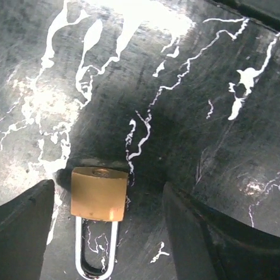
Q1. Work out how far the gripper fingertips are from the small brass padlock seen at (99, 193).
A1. About 0.9 cm.

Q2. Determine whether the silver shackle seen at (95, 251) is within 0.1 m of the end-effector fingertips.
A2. Yes

